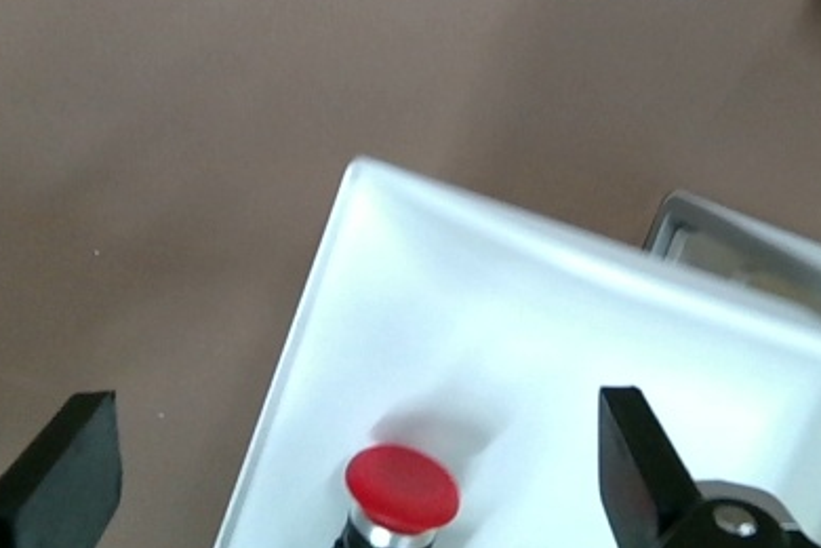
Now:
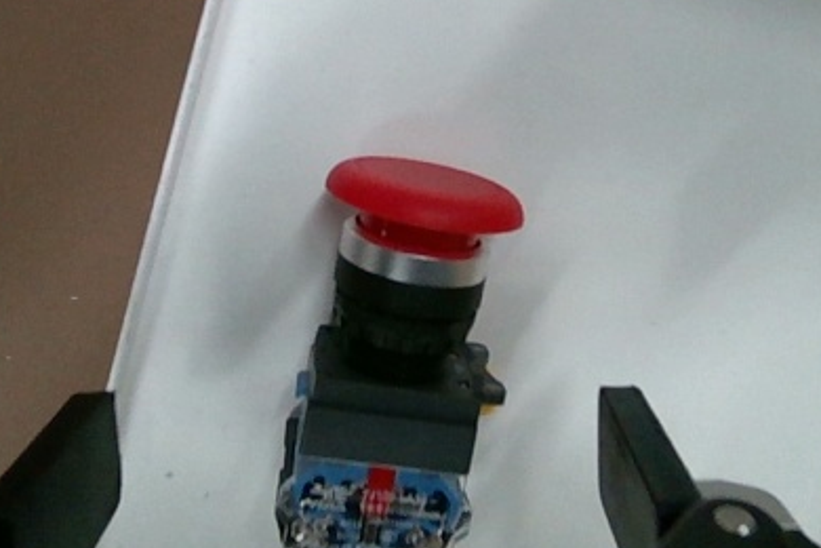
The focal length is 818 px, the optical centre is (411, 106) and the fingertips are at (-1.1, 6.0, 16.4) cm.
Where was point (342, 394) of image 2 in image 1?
out of view
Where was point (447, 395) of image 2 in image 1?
out of view
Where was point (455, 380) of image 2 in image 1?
out of view
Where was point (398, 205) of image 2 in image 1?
[383, 502]
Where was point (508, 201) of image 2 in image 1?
[449, 499]
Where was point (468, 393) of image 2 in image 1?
out of view
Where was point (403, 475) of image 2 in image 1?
out of view
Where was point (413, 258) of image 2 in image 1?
[389, 531]
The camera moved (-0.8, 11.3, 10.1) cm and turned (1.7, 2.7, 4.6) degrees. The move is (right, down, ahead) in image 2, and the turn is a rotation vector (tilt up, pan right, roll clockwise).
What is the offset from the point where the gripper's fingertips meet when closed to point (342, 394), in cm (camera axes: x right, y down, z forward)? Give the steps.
In image 1: out of view, so can't triangulate
Depth ≈ 14.9 cm
Right of the camera = (x − centre x) × depth ÷ focal length = (342 − 411) × 14.9 ÷ 818 = -1.3 cm
Down from the camera = (y − centre y) × depth ÷ focal length = (394 − 106) × 14.9 ÷ 818 = 5.2 cm
Offset = (right, down, depth) − fingertips = (-1.3, 5.2, 14.9) − (-1.1, 6.0, 16.4) = (-0.2, -0.8, -1.5) cm
Between the fingers? yes
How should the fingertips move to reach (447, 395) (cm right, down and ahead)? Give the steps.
In image 1: out of view, so can't triangulate
Depth ≈ 15.1 cm
Right of the camera = (x − centre x) × depth ÷ focal length = (447 − 411) × 15.1 ÷ 818 = 0.7 cm
Down from the camera = (y − centre y) × depth ÷ focal length = (395 − 106) × 15.1 ÷ 818 = 5.3 cm
Offset = (right, down, depth) − fingertips = (0.7, 5.3, 15.1) − (-1.1, 6.0, 16.4) = (1.8, -0.7, -1.3) cm
Between the fingers? yes
